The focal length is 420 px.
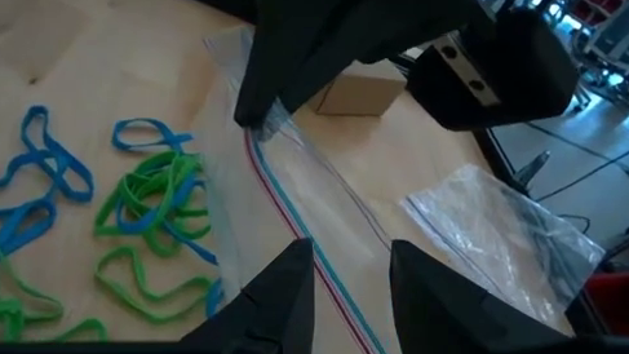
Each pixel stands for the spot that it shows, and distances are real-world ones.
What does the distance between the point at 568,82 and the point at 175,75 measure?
313mm

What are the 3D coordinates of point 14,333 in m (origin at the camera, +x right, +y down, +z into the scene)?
(-0.133, 0.069, 0.180)

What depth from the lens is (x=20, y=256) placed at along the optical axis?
20.7cm

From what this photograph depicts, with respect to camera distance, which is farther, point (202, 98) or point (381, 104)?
point (381, 104)

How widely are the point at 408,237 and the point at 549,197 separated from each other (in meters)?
2.308

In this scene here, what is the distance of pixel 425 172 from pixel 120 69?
12.24 inches

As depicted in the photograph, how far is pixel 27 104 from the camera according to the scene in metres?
0.277

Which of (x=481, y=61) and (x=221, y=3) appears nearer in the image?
(x=481, y=61)

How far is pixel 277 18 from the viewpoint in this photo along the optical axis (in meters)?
0.127

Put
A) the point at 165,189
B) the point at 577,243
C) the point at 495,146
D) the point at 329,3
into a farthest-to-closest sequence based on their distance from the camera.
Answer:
the point at 495,146 → the point at 577,243 → the point at 165,189 → the point at 329,3

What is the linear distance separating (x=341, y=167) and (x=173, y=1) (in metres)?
0.274

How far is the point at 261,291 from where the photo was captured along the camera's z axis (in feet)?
0.243

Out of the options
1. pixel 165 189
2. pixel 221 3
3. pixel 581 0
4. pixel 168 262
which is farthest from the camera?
pixel 581 0

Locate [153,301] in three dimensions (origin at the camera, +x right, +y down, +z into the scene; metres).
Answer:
(-0.087, 0.067, 0.222)

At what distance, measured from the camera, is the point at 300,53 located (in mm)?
125

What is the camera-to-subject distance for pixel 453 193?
0.444 meters

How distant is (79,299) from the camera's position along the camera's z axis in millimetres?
206

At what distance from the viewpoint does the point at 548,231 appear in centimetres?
43.5

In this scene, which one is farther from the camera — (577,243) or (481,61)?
(577,243)

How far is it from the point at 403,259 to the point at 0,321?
0.188 metres

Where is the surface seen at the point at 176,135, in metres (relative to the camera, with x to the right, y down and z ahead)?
(-0.105, -0.032, 0.317)

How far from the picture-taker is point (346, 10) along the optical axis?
0.134 meters

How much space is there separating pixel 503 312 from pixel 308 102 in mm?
387
